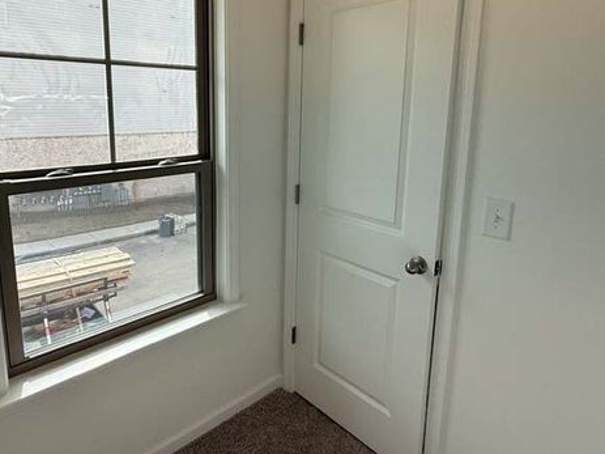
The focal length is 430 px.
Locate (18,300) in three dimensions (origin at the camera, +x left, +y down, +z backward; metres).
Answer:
(0.92, 0.23, -1.33)

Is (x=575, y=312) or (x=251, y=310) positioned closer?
(x=575, y=312)

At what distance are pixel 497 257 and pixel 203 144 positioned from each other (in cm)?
115

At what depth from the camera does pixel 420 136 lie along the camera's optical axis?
1519 mm

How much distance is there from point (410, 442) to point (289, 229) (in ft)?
3.19

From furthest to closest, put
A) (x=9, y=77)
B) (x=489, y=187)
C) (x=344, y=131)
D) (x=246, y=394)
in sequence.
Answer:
(x=246, y=394) → (x=344, y=131) → (x=489, y=187) → (x=9, y=77)

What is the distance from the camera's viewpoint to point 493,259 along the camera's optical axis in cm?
148

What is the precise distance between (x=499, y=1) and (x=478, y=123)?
37cm

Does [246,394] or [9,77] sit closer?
[9,77]

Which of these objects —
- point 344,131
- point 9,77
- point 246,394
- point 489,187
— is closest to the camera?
point 9,77

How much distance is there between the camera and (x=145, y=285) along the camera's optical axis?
5.59 feet

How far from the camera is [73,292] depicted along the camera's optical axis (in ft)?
4.87

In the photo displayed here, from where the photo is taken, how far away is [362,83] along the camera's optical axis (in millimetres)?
1629

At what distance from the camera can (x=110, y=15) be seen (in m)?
1.33

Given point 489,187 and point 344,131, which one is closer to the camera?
point 489,187

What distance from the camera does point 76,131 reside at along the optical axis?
1.33 m

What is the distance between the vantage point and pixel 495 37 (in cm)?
132

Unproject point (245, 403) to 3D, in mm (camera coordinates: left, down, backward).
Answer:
(288, 819, -2118)

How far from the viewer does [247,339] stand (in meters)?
2.05

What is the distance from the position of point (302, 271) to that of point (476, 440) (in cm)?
90

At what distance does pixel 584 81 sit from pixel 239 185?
3.96ft

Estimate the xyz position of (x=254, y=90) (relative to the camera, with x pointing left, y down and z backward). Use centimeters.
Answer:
(21, -58, -173)

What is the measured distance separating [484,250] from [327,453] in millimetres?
1097
